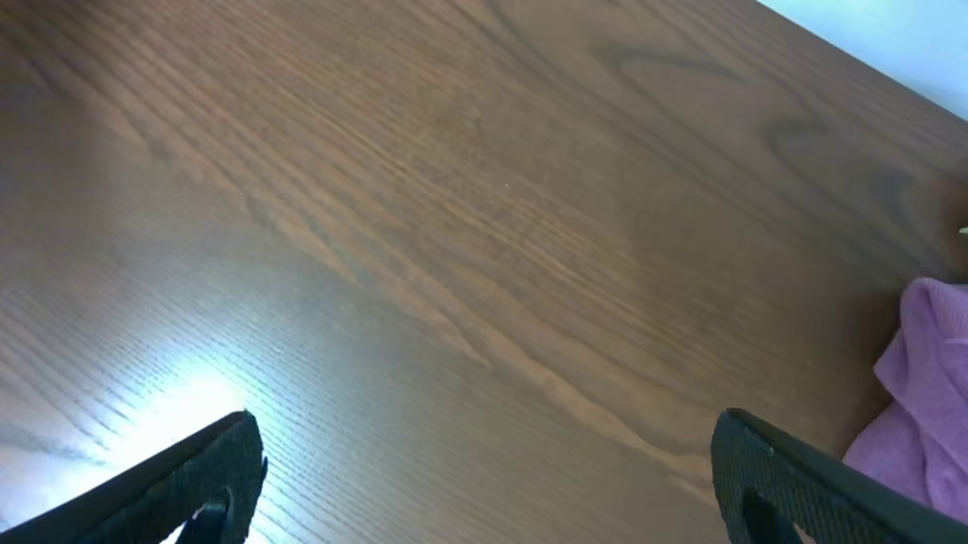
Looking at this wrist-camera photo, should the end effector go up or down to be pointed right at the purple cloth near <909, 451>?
down

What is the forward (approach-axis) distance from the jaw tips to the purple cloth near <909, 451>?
6.8 inches

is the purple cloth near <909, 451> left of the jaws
no

